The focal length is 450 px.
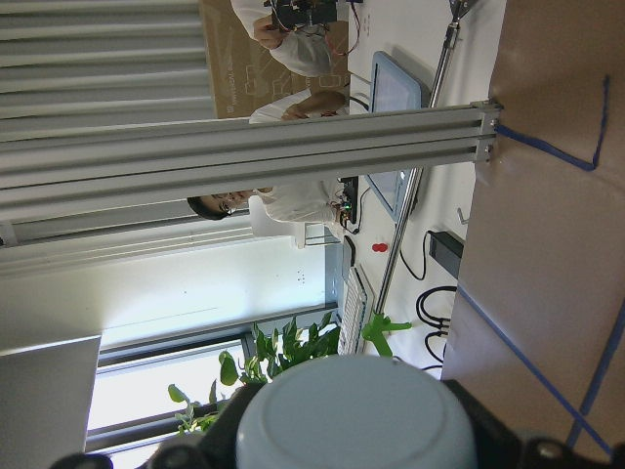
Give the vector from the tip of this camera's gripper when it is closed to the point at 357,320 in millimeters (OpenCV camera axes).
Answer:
(112, 190, 1141)

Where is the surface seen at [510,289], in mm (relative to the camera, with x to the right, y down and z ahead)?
(239, 67, 555)

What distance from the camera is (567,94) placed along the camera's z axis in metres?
0.441

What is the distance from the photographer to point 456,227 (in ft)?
2.614

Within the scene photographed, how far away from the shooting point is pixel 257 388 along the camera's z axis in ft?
0.478

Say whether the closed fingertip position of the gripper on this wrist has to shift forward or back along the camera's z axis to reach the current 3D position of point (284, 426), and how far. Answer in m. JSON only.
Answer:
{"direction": "back", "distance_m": 0.042}

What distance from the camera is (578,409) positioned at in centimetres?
46.9

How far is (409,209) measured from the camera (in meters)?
0.805

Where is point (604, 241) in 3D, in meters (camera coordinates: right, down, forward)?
(0.268, 0.007, 0.419)

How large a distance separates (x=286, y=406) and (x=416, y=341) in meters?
0.909

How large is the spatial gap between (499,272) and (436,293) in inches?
12.05

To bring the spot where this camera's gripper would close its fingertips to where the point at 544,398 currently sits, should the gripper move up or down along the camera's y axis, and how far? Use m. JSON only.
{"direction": "down", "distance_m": 0.129}

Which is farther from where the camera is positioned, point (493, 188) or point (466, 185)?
point (466, 185)

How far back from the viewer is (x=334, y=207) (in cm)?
158.7

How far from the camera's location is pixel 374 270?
3.901 feet

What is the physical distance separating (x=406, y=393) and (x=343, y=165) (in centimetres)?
38.3

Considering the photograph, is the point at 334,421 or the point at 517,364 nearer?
the point at 334,421

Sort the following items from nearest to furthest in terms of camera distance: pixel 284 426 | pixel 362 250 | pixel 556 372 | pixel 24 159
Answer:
pixel 284 426
pixel 24 159
pixel 556 372
pixel 362 250

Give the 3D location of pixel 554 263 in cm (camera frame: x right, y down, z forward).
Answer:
(25.4, 3.1, 48.2)

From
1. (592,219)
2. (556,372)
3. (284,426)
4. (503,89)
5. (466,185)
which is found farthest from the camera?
(466,185)

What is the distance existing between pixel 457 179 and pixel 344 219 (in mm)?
609

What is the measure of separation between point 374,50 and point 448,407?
1003mm

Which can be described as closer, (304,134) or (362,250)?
(304,134)

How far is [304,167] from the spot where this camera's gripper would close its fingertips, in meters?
0.346

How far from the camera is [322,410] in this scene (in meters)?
0.123

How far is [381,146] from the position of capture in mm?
502

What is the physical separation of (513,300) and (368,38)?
72.7 centimetres
